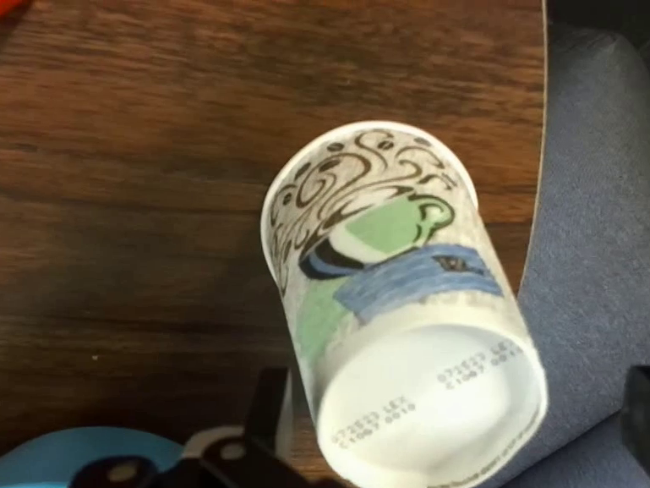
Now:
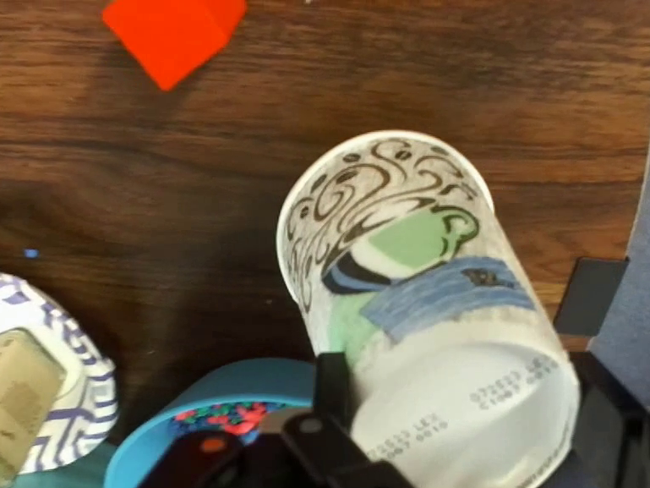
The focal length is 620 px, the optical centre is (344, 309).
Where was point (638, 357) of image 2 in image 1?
hidden
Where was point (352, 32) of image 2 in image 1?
[181, 26]
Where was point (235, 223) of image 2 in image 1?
[45, 260]
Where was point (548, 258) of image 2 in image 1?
hidden
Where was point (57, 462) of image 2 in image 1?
out of view
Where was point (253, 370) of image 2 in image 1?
[72, 444]
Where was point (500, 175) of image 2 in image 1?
hidden
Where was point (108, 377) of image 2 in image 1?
out of view
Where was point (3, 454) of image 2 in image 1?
out of view
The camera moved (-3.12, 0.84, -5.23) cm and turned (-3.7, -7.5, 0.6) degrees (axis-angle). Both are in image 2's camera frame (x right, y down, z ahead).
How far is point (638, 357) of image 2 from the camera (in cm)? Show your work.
In image 1: hidden, so can't triangulate
Estimated depth ≈ 119.7 cm
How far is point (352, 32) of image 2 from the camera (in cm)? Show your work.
In image 1: (181, 26)
Lens distortion: small
Corrected for the turn = (181, 26) rotated by (3.7, 7.5, -0.6) degrees = (258, -14)
Shift in x = 258 - 352 = -94 px
Pixels from centre = 258 - 344 = -86 px
Depth = (focal length * move right - pixels from centre * move ahead) / shift = (620 * (-3.12) - (-86) * (-5.23)) / (-94) = (-1934.4 - 449.78) / (-94) = -2384.18 / (-94) = 25.4 cm
